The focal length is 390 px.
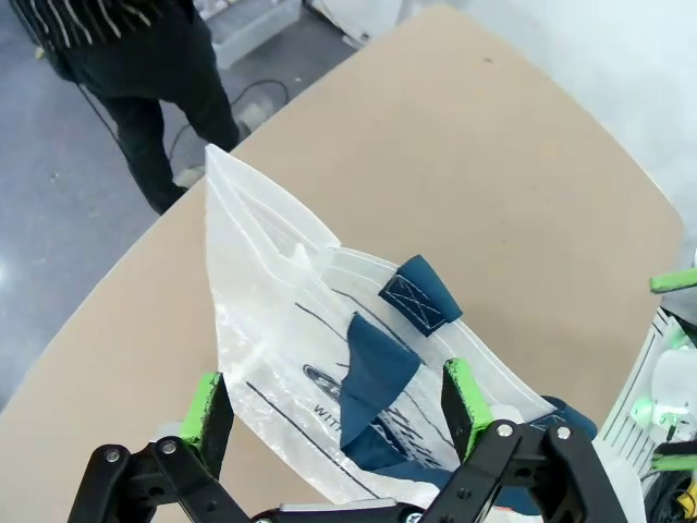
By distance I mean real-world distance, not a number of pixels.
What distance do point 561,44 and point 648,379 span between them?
35.65 inches

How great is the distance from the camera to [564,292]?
0.46m

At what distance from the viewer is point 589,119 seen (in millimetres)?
538

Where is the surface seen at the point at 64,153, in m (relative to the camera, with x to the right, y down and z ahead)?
(-1.306, -0.569, 1.360)

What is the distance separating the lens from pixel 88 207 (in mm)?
1329

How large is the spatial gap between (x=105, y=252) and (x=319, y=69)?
3.827 ft

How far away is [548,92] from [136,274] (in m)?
0.65

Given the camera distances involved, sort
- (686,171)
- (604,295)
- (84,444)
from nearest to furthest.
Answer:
(84,444), (604,295), (686,171)

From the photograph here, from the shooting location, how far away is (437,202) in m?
0.46

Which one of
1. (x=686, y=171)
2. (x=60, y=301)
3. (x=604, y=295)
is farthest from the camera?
(x=60, y=301)

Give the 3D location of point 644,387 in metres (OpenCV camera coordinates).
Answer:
(0.550, 0.205, 0.590)

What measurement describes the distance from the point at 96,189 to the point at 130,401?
1.38 m

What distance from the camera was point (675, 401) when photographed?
52.8cm

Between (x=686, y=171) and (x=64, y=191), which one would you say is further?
(x=64, y=191)

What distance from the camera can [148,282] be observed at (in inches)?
15.57

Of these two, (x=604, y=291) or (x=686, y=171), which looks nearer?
(x=604, y=291)

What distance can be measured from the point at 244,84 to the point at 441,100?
127.6 cm

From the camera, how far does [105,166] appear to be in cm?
137.3

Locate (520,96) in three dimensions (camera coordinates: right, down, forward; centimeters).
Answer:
(25.2, -28.1, 52.3)

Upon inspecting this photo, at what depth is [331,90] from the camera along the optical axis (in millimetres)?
479

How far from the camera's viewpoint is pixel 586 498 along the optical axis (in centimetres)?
6.9

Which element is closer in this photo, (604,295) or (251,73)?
(604,295)

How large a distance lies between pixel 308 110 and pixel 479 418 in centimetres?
45.2
